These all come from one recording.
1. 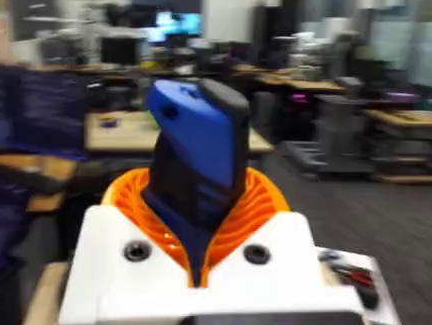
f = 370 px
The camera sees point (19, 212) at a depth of 3.0ft.
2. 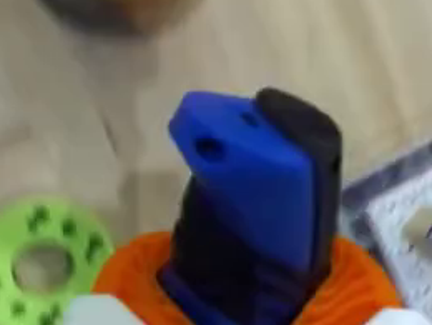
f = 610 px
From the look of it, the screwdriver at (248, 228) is 0.5ft from the camera.
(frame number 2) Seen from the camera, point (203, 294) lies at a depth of 0.5ft.
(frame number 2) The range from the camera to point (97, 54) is 1.3ft.
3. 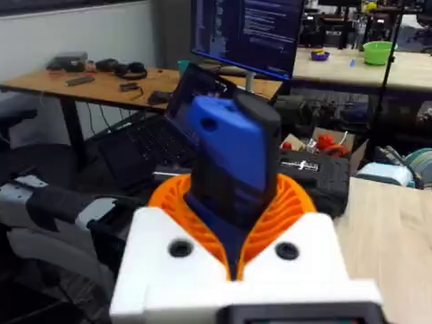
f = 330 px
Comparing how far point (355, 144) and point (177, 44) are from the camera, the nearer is point (355, 144).
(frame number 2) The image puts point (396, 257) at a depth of 1.4ft.
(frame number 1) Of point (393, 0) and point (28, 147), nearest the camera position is point (28, 147).
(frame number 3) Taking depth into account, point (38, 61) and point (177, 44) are 4.8ft apart.
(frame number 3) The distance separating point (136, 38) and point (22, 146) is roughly 5.5ft.
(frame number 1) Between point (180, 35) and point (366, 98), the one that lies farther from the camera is point (180, 35).
